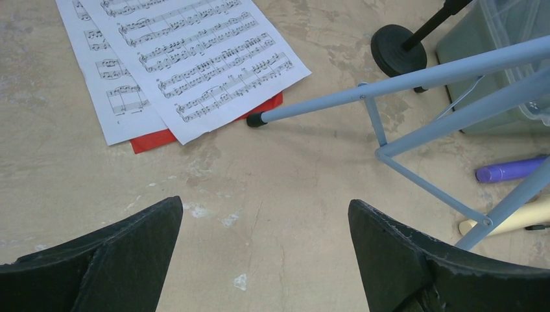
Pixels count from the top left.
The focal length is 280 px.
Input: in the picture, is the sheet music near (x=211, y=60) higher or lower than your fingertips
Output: Higher
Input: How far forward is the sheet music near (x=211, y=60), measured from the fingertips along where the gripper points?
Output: ~26.5 centimetres
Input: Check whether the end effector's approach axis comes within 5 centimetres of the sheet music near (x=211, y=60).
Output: No
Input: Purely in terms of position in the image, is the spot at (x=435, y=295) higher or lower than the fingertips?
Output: Lower
